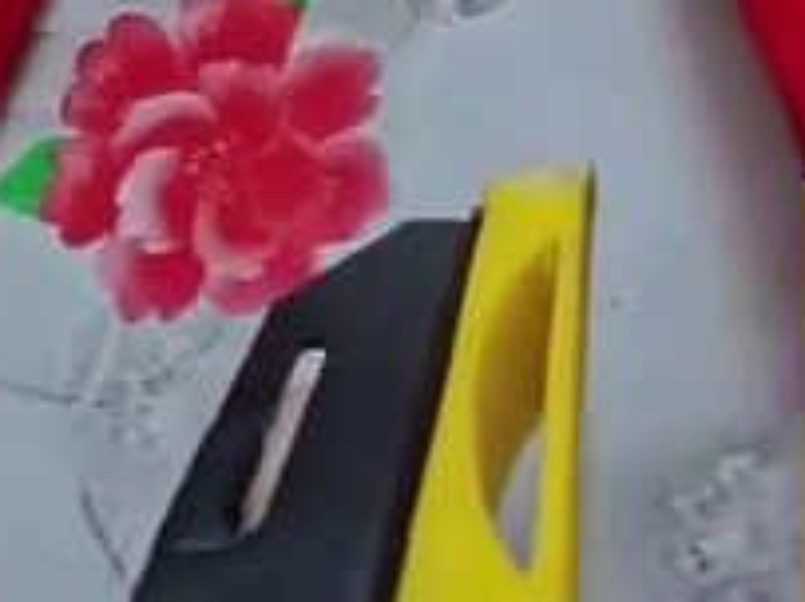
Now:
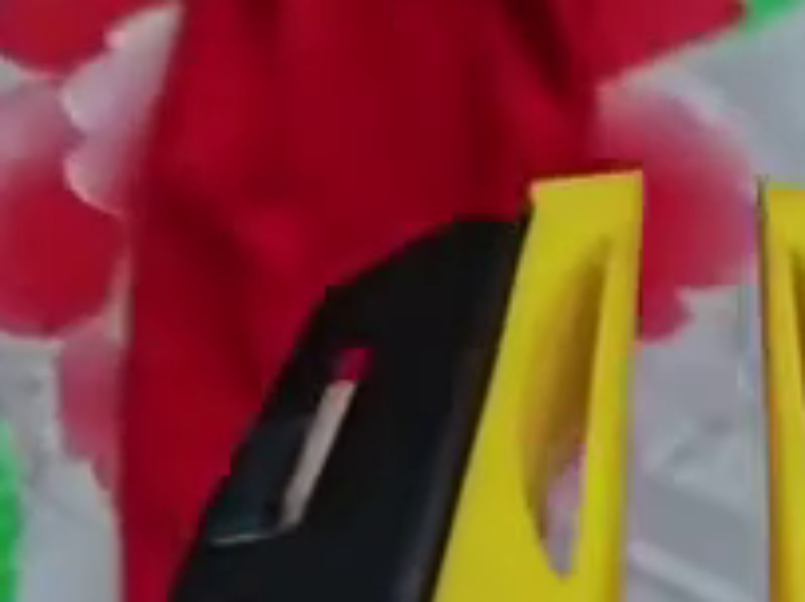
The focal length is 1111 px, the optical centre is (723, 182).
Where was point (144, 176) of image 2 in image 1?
out of view
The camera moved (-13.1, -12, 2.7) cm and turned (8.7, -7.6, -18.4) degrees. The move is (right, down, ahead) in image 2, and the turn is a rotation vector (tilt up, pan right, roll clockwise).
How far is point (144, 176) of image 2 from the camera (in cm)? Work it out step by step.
Match in image 1: out of view, so can't triangulate
Estimated depth ~ 23.6 cm
